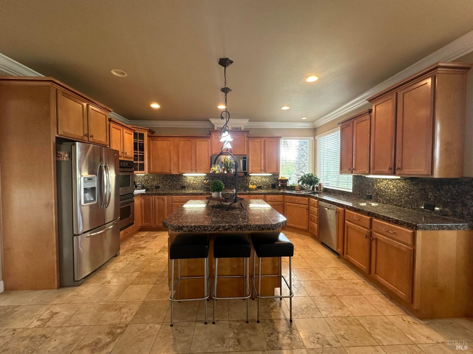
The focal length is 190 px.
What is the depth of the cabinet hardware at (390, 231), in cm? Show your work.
Endpoints: (382, 228), (396, 233)
Actual span ~ 16.4 cm
Apparent span = sqrt((396 - 382)**2 + (233 - 228)**2) = 15 px
Distance from the camera = focal length * actual span / apparent span = 190 * 16.4 / 15 = 207.7 cm
